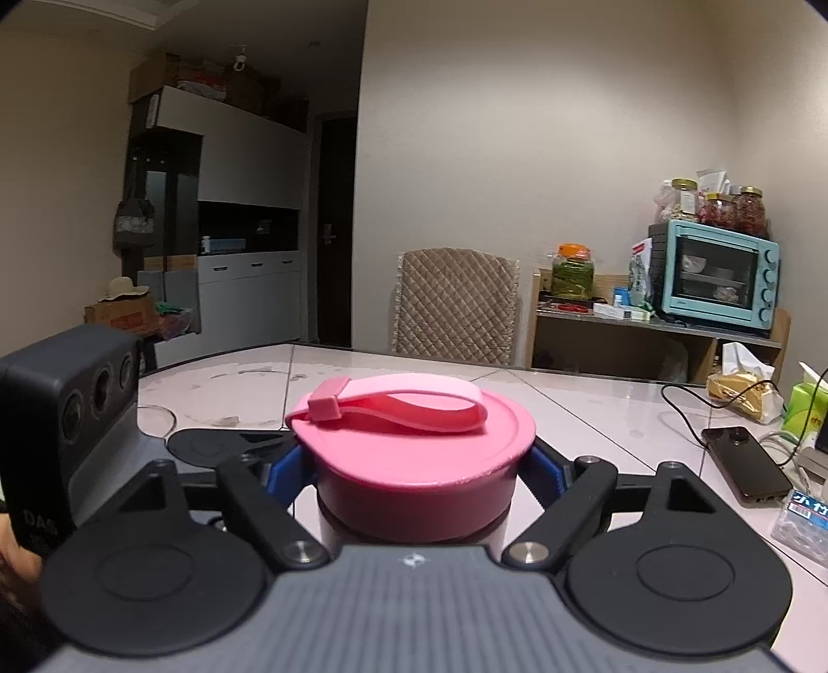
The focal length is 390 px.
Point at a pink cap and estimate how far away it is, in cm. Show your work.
Location: (414, 466)
Endpoints: (312, 458), (520, 458)
Span in pixels = 520 − 312 = 208 px
Physical span ≈ 6.4 cm
Depth = focal length × physical span ÷ span in pixels = 390 × 6.4 ÷ 208 = 12.0 cm
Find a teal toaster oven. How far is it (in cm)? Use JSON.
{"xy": [714, 275], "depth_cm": 89.7}
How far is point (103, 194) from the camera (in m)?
1.527
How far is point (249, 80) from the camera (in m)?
1.964
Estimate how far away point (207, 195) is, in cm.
200.4
